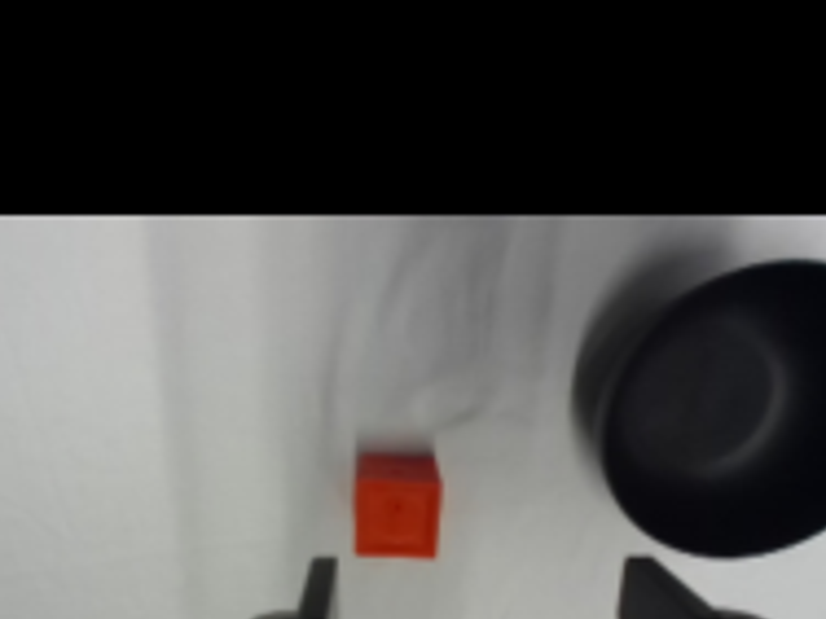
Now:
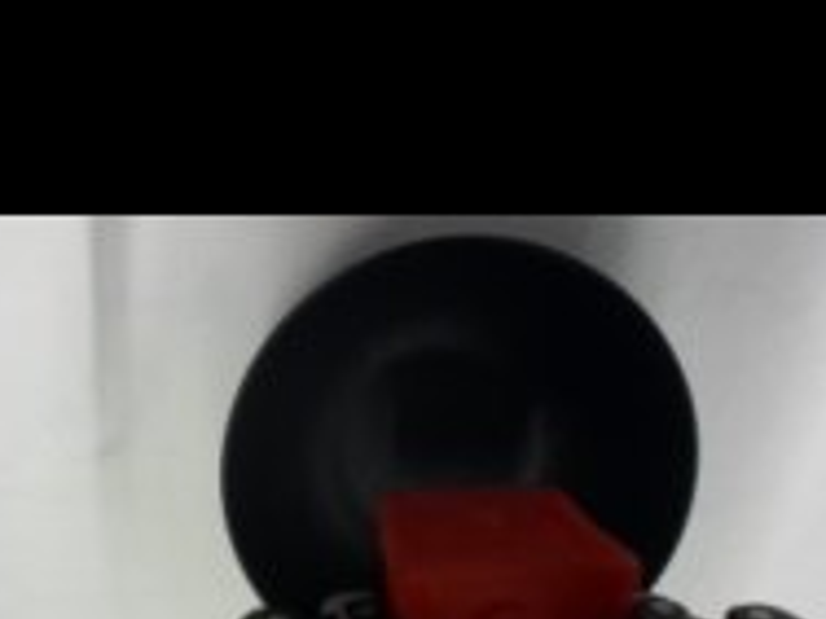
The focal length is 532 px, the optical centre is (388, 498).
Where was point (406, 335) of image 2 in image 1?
[683, 322]
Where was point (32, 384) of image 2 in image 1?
[420, 375]
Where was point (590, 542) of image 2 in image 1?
on the gripper
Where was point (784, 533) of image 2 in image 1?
out of view
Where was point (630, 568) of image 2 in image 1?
on the gripper
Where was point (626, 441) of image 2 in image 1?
out of view
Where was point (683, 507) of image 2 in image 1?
out of view
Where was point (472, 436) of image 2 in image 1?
[722, 388]
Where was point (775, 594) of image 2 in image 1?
out of view
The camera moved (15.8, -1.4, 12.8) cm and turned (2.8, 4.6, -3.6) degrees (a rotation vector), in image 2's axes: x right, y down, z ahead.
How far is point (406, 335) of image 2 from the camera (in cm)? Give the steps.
Same point in image 1: (683, 322)
Lens distortion: small
Corrected for the turn = (683, 322) rotated by (-2.8, -4.6, 3.6) degrees = (635, 373)
Parallax in x = 635 − 406 = 229 px
Pixels from centre = 635 − 388 = 247 px
Depth = (focal length × move right − pixels from centre × move ahead) ÷ parallax = (532 × 15.8 − 247 × 12.8) ÷ 229 = (8405.6 − 3161.6) ÷ 229 = 5244 ÷ 229 = 22.9 cm
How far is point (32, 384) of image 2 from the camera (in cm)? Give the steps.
Same point in image 1: (420, 375)
Lens distortion: small
Corrected for the turn = (420, 375) rotated by (-2.8, -4.6, 3.6) degrees = (384, 403)
Parallax in x = 384 − 32 = 352 px
Pixels from centre = 384 − 388 = -4 px
Depth = (focal length × move right − pixels from centre × move ahead) ÷ parallax = (532 × 15.8 − (-4) × 12.8) ÷ 352 = (8405.6 − (-51.2)) ÷ 352 = 8456.8 ÷ 352 = 24.0 cm
